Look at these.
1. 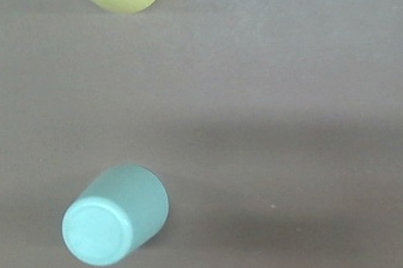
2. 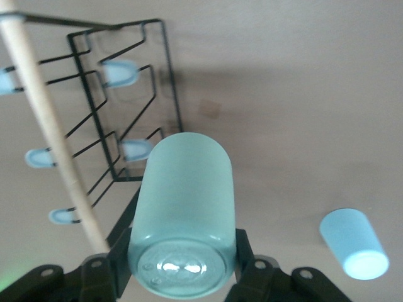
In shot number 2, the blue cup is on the right.
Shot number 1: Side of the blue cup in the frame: left.
